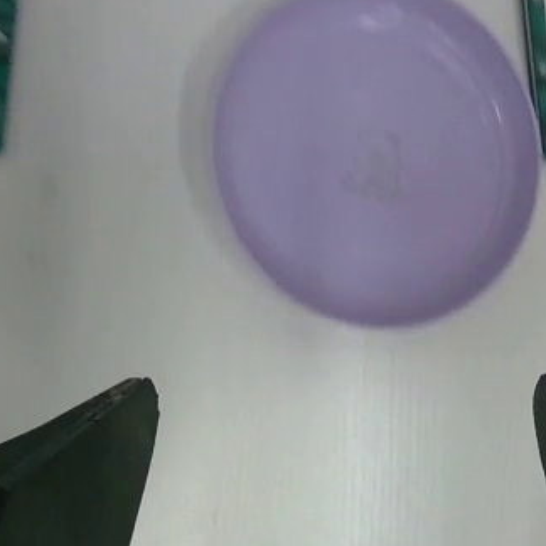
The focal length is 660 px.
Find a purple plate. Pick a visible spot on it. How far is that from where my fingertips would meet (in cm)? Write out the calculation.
Where the fingertips would meet: at (343, 391), depth ≈ 14.9 cm
Purple plate: at (376, 144), depth ≈ 40.1 cm
Ahead = object depth - fingertip depth = 40.1 - 14.9 = 25.2 cm
Right of the fingertips ≈ 2.2 cm
Down from the fingertips ≈ -11.8 cm
Total distance = √(ahead² + right² + down²) = √(25.2² + 2.2² + (-11.8)²) = 27.9 cm
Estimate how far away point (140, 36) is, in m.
0.359
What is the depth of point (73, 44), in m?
0.348
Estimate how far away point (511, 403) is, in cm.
42.7
